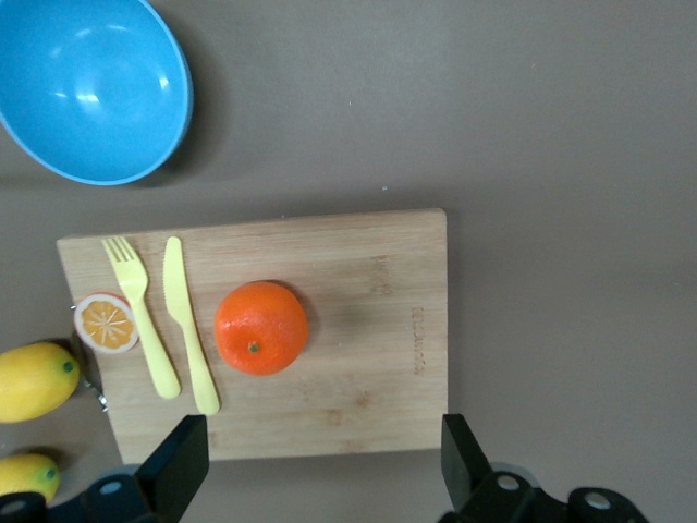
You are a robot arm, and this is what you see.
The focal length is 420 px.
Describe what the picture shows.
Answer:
A robot gripper is over a grey surface with a wooden board holding a yellow fork, a yellow knife and an orange, with a halved citrus fruit at the board's edge, two lemons to the left and a blue bowl at the top left.
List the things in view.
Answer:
Blue bowl, wooden board, fork, knife, orange, halved citrus fruit, two lemons, gripper fingers
What's the z-distance of the yellow knife near (191, 327) from the camera? Use inches.
Answer:
14.8in.
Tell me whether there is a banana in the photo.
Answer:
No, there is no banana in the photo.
how far forward along the gripper's axis is the orange near (261, 327) relative to the finger tips
Use inches.
Answer:
Something like 6.2in.
What is the two-direction offset between the gripper axis and the orange near (261, 327)? Use inches.
Answer:
Move 2.3in left and 0.1in up to align with the orange near (261, 327).
How far apart sideways are the gripper tips and the yellow knife near (191, 327), and in what direction? Use inches.
Answer:
Around 5.3in left.
